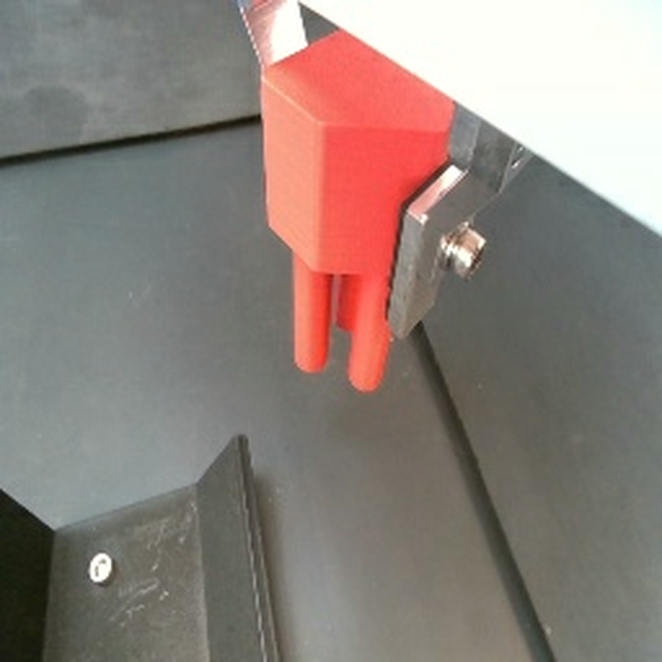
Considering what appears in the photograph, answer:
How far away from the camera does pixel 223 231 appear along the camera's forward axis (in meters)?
0.308

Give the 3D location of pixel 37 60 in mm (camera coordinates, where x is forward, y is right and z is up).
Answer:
(323, -230, 165)

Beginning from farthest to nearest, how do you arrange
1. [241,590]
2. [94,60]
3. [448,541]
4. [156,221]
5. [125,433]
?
[94,60] → [156,221] → [125,433] → [448,541] → [241,590]

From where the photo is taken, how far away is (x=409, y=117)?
0.115m

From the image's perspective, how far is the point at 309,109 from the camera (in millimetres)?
114

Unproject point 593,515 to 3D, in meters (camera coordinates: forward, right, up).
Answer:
(0.179, 0.121, -0.061)

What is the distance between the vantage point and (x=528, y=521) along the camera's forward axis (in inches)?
7.71

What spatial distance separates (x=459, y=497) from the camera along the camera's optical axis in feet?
0.725

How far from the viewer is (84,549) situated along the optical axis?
196mm

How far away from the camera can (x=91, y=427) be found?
232mm

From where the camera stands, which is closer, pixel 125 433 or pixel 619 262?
pixel 619 262

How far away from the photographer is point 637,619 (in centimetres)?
16.3

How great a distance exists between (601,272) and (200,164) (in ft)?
0.969

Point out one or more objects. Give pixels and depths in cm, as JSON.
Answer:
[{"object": "prongs", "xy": [368, 342], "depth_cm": 16.7}, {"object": "fixture", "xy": [156, 557], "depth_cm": 19.6}]

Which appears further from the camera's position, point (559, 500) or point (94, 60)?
point (94, 60)

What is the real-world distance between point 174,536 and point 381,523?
105 millimetres

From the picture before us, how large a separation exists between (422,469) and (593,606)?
0.286 feet

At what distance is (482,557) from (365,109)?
6.97 inches
